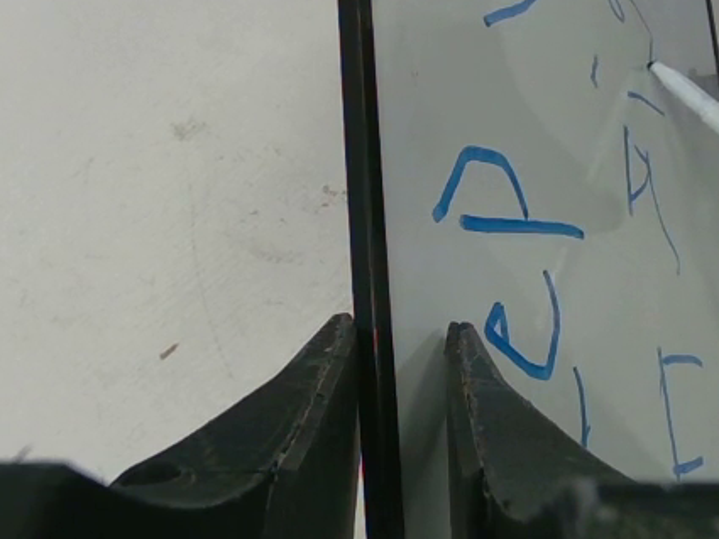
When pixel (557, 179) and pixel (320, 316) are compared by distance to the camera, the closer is pixel (557, 179).
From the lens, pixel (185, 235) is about 0.430 metres away.
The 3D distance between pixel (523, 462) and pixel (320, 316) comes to 0.333 metres.
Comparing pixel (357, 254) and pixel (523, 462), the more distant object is pixel (357, 254).
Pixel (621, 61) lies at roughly 0.261 metres from the camera.
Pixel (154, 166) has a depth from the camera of 0.439 metres.
